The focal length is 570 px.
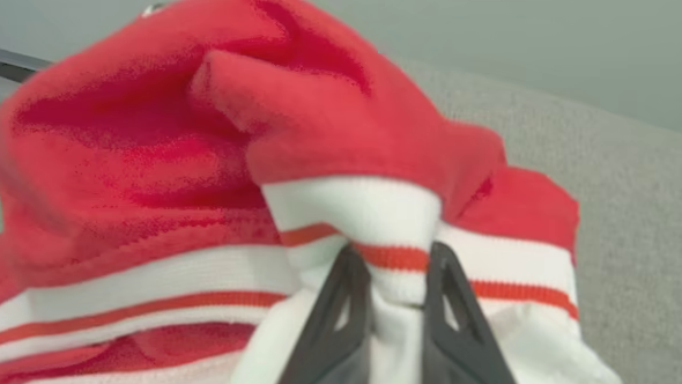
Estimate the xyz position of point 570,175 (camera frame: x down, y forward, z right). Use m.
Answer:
(-0.008, 0.244, 0.102)

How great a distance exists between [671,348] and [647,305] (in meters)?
0.018

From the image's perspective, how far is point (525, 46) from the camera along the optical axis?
560mm

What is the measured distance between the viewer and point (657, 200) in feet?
0.776

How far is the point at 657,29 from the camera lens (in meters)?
0.509

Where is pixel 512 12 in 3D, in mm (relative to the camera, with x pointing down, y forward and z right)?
(-173, 540, 166)

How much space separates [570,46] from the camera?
1.789 feet

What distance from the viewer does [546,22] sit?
1.765ft

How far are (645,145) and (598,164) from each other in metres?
0.036

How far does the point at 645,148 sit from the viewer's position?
0.872 feet

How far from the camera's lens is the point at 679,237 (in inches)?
8.65

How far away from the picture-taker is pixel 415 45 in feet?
1.941

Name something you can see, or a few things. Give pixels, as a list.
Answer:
- garment (135, 133)
